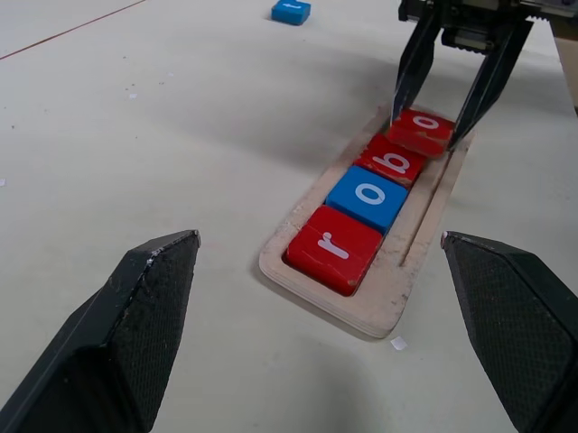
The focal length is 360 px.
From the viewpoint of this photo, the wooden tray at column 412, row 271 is 0.15 m away.
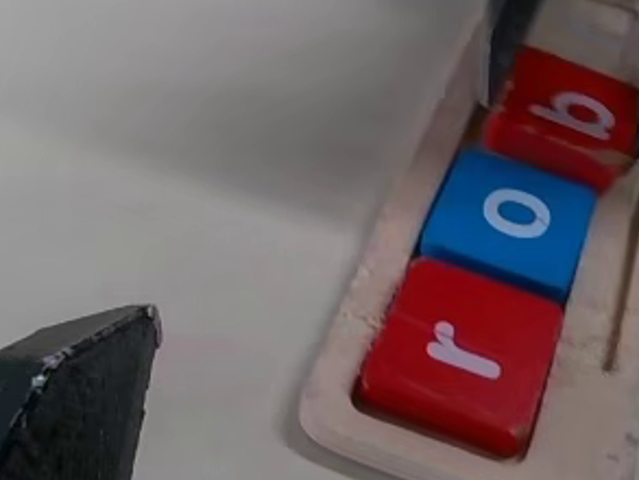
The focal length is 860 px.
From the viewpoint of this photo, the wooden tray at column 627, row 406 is 0.16 m away.
